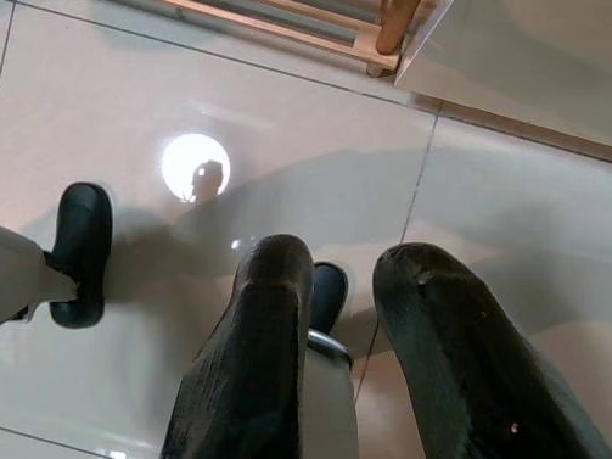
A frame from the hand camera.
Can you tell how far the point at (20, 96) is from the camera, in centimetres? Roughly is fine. About 65 cm.
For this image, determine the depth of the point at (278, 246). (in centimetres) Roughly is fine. About 9 cm.
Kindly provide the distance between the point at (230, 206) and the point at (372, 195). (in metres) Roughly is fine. About 0.19 m.
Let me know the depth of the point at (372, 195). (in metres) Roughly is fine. About 0.64 m.
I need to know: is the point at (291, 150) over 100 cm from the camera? No.
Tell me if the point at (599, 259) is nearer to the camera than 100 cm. Yes.
